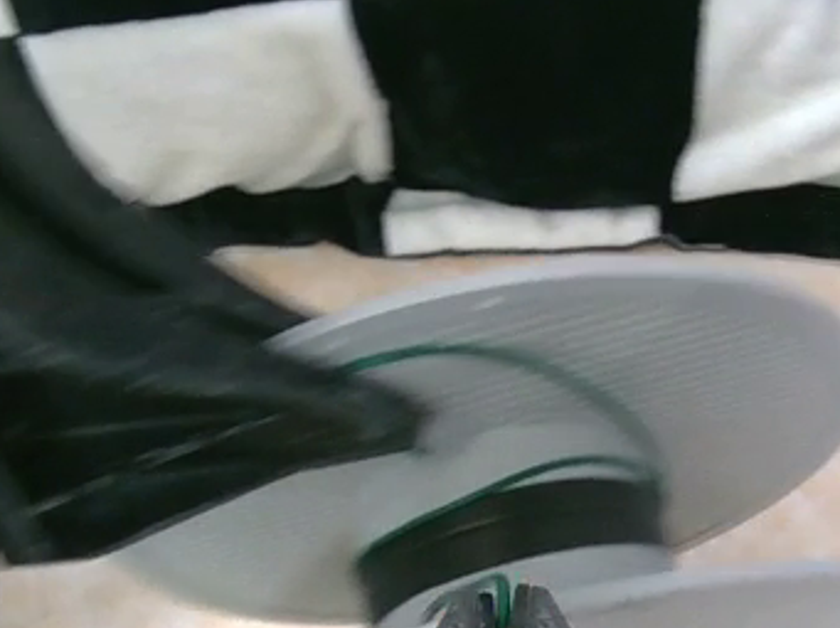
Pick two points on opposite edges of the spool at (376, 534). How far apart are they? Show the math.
True size ≈ 18.2 cm
Endpoints: (132, 568), (808, 476)
Size in the image = √((808 - 132)² + (568 - 476)²) = 682 px
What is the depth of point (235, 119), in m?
0.488
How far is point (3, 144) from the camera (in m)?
0.153
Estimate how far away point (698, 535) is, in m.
0.316
